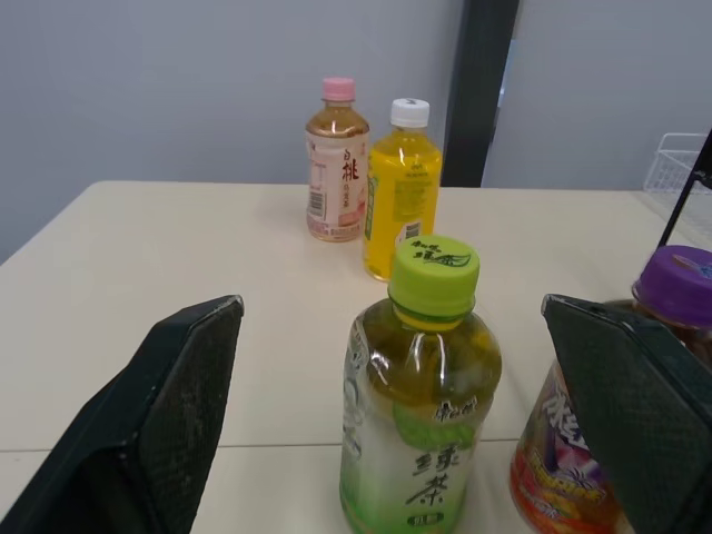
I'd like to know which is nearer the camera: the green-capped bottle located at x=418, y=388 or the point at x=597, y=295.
green-capped bottle located at x=418, y=388
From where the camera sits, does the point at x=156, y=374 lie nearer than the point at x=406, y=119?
yep
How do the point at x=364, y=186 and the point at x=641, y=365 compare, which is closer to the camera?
point at x=641, y=365
